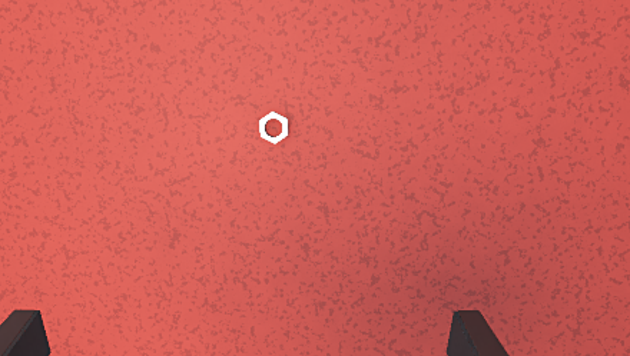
(1) What is the direct line distance between the spot at <424, 192> and the nut at pixel <264, 127>?
Solution: My estimate is 0.083 m.
(2) Depth reading at the spot at <624, 7>?
Solution: The spot at <624, 7> sits about 0.228 m away.
(3) Give me the depth of the nut at pixel <264, 127>.
Solution: The nut at pixel <264, 127> sits about 0.232 m away.
